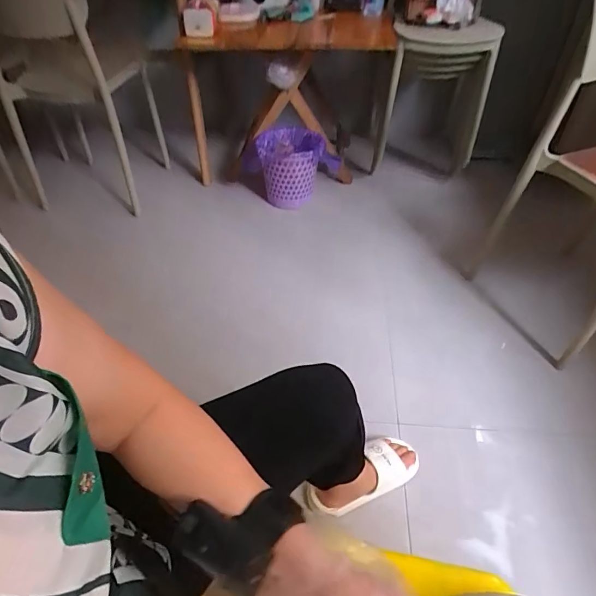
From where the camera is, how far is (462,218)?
135.1 cm

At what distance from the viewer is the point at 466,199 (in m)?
1.37

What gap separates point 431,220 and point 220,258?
80.3cm

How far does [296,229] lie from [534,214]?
74.4 centimetres

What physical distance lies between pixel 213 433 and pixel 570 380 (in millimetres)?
951

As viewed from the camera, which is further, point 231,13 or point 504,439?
point 231,13

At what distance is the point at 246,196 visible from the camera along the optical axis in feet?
5.25

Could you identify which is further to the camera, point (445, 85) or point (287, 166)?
point (445, 85)

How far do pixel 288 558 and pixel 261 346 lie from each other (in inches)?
49.12

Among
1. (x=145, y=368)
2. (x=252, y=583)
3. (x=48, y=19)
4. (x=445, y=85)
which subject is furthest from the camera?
(x=445, y=85)

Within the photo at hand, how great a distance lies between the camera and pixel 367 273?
1409 millimetres

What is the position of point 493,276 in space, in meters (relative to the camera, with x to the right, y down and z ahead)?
(0.578, -0.064, 1.260)

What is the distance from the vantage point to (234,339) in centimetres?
155.9

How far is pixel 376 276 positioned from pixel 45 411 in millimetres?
1265

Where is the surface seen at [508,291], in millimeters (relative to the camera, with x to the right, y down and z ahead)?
(613, -20, 1239)

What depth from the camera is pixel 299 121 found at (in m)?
1.48

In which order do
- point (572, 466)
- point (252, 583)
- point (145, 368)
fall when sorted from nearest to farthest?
point (252, 583) < point (145, 368) < point (572, 466)

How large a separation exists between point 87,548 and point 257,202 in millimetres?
1392

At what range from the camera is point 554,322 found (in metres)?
1.24

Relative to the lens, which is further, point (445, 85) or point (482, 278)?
point (445, 85)

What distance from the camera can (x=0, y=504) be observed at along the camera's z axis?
19.7cm

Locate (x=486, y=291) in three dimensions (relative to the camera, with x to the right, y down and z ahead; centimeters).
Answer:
(54.8, -1.8, 123.6)

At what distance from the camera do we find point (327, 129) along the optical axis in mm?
2132
